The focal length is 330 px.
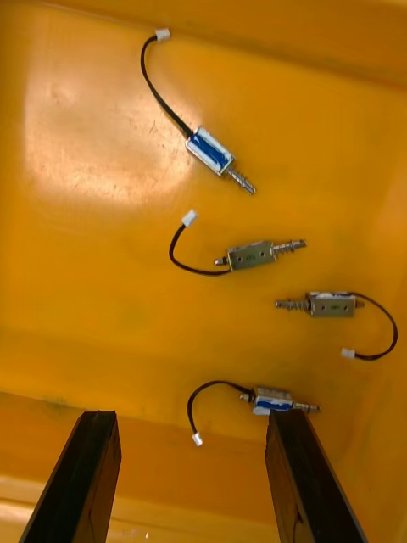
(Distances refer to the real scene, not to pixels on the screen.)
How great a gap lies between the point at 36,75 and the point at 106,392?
0.225 m

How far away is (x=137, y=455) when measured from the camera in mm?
226

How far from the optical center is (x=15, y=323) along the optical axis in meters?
0.242

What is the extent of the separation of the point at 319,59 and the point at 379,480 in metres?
0.275

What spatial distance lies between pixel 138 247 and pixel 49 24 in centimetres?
15.1

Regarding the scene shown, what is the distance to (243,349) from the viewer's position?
0.800 ft

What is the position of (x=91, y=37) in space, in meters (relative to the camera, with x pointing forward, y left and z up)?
(0.208, 0.066, 0.143)

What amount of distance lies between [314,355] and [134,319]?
134 mm

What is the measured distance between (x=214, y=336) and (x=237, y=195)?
0.332 ft

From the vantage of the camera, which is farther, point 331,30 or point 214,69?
point 214,69

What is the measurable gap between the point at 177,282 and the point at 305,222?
9.7 centimetres

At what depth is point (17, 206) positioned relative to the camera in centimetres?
22.7

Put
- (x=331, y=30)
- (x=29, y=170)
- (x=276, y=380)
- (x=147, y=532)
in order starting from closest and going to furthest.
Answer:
(x=331, y=30), (x=147, y=532), (x=29, y=170), (x=276, y=380)

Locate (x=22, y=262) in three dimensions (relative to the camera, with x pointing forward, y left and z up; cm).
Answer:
(23.3, 12.2, 0.0)

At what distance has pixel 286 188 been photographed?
0.736ft

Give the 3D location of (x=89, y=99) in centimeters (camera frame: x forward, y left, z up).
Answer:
(21.5, 6.9, 10.6)

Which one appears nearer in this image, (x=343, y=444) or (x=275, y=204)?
(x=275, y=204)

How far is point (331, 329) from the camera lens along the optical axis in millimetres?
241

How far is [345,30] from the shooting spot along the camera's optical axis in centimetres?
17.2

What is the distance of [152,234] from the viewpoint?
229mm

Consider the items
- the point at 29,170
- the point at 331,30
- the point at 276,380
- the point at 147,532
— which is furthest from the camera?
the point at 276,380

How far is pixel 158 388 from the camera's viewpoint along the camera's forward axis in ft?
0.818

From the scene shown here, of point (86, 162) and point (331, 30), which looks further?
point (86, 162)
